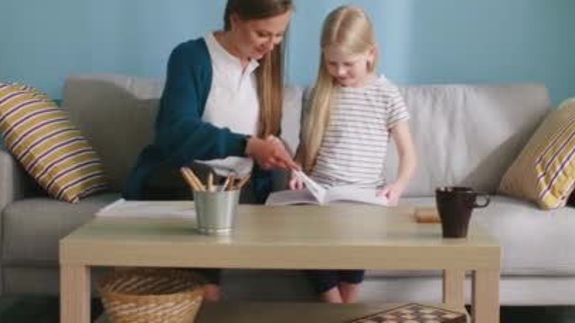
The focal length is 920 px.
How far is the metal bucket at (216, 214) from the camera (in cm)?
179.6
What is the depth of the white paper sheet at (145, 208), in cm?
206.8
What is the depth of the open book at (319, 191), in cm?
229.7
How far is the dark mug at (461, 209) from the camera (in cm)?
177.2
